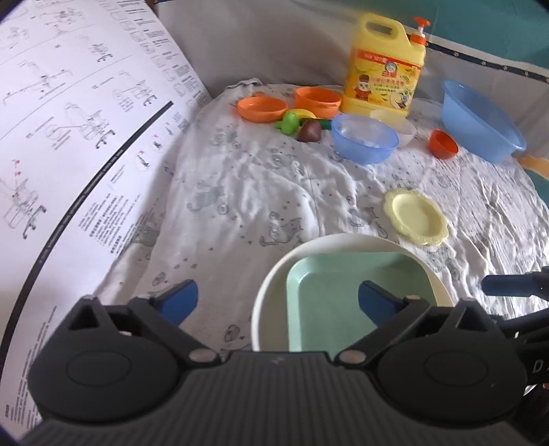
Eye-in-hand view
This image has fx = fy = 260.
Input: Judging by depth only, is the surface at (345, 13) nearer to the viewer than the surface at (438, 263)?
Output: nope
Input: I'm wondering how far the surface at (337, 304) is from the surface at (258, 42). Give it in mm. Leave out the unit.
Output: 605
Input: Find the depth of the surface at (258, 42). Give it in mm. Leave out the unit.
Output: 518
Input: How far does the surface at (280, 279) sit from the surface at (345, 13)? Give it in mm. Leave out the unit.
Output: 632
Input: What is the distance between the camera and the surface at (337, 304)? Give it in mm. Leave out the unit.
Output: 211
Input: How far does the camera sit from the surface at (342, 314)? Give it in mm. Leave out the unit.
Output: 206
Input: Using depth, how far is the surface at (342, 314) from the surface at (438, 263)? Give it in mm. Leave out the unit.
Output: 143
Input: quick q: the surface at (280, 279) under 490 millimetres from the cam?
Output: yep
